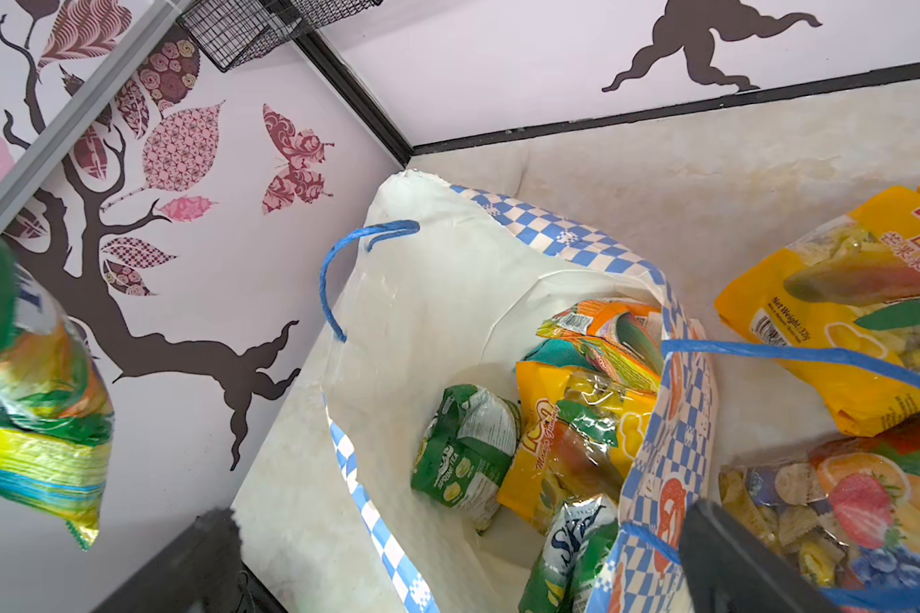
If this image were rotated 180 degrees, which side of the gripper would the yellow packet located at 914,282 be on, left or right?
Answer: Left
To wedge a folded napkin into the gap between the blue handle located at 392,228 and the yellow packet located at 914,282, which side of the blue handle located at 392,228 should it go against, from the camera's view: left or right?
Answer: Right
